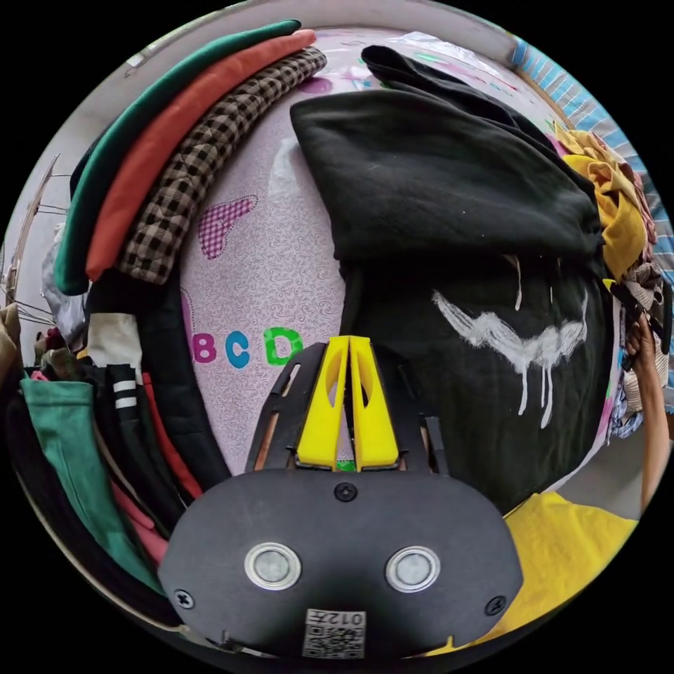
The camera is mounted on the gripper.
Where along the depth axis is point (201, 219), counting from the camera? 195 mm
What depth would a depth sensor at the camera report for point (368, 444)? 65 mm
Point (254, 189) is how far from the camera? 183 mm
What's the difference between how far point (302, 230) is and how far point (434, 489) is from the camera? 139 mm
Which object has the greater depth, point (182, 273) or point (316, 441)? point (182, 273)
Estimate the real-world distance between point (316, 441) and point (182, 273). 275 mm
